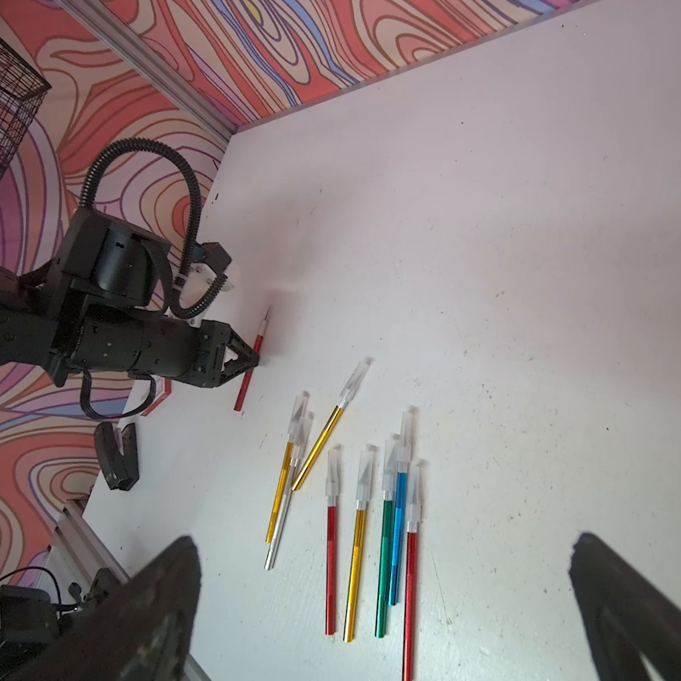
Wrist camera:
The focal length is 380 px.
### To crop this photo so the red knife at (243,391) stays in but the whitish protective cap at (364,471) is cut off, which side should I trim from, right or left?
right

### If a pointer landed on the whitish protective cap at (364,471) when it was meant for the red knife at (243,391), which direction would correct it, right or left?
left

